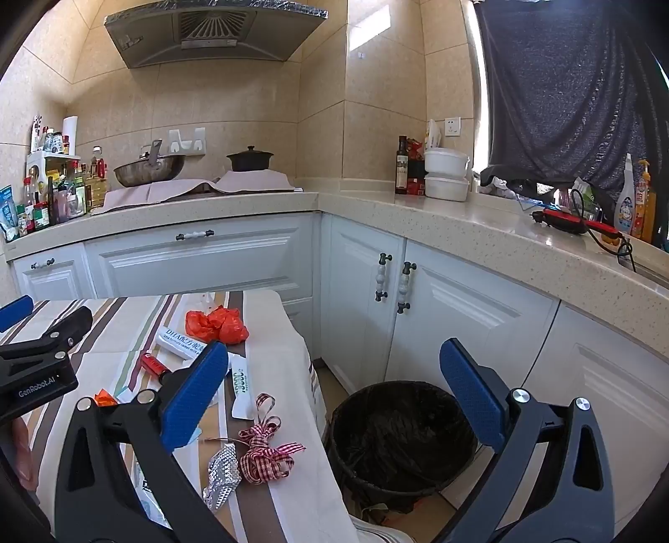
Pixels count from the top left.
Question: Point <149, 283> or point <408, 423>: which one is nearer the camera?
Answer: Point <408, 423>.

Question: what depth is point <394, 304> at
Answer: About 594 millimeters.

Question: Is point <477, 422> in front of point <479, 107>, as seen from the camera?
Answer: Yes.

